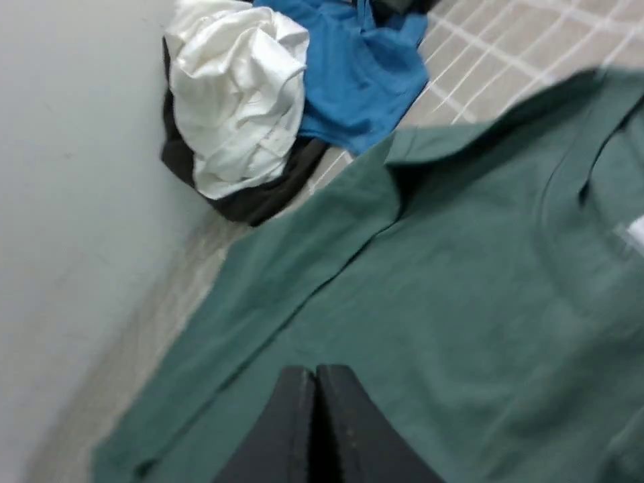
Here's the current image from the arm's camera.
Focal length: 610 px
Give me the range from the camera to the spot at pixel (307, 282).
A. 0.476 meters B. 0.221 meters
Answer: A.
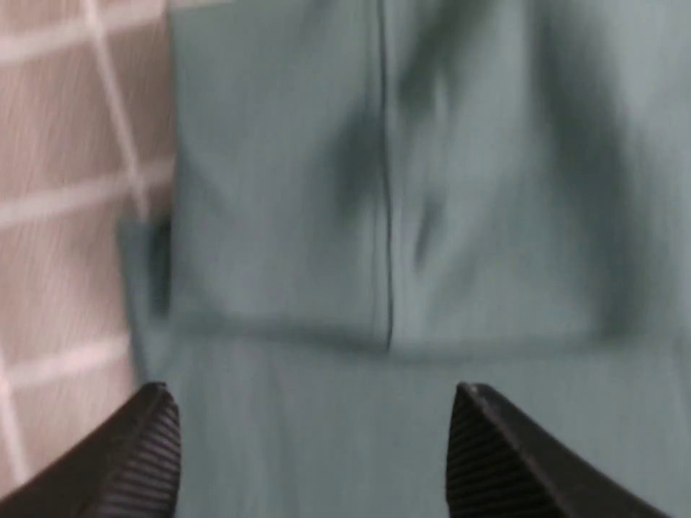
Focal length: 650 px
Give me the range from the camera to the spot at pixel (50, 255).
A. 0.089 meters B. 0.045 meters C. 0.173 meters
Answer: C.
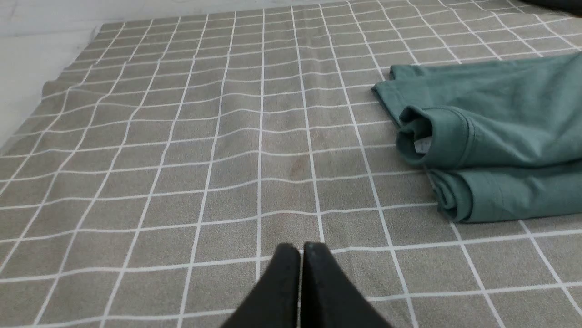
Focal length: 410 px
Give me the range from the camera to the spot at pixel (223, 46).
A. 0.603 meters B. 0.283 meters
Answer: A.
